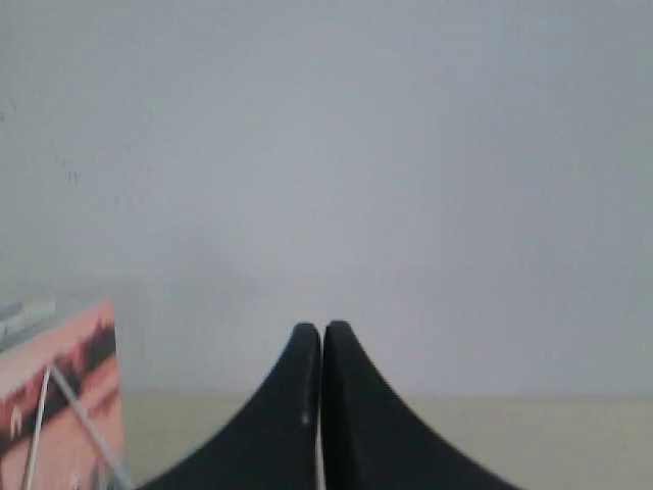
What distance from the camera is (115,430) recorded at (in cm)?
50.0

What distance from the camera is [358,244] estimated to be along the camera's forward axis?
0.670m

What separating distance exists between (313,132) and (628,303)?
440mm

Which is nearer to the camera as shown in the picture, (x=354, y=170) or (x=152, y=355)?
(x=354, y=170)

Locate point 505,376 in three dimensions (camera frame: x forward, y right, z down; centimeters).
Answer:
(66.3, 23.6, 19.9)

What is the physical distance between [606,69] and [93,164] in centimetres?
67.4

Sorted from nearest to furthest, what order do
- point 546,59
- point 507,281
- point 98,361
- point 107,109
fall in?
1. point 98,361
2. point 546,59
3. point 507,281
4. point 107,109

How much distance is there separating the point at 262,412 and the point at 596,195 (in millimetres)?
620

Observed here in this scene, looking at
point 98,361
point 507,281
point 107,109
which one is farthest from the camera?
point 107,109

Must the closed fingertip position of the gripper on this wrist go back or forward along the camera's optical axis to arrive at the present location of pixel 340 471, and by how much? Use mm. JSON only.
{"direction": "back", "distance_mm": 40}

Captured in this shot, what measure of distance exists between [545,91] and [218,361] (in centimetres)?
56.9

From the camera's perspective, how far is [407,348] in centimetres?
68.3

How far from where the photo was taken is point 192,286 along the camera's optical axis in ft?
2.407

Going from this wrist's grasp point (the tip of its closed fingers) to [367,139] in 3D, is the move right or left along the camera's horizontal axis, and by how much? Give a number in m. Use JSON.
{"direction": "right", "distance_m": 0.055}

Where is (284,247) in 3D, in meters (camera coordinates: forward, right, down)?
(0.693, -0.057, 0.032)

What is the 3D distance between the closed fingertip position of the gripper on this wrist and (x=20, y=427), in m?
0.352

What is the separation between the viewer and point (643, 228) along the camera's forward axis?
596 millimetres

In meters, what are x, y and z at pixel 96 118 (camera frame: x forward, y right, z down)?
(0.713, -0.321, -0.148)

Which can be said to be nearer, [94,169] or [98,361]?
[98,361]

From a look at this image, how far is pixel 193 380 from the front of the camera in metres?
0.761

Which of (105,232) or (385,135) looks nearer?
(385,135)

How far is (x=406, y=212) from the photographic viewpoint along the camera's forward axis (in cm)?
64.8

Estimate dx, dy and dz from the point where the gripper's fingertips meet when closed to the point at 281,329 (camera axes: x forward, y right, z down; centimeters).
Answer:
(59.7, -6.2, 11.8)

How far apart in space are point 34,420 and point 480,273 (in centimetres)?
50.0

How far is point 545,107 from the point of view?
23.30 inches

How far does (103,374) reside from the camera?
482 millimetres
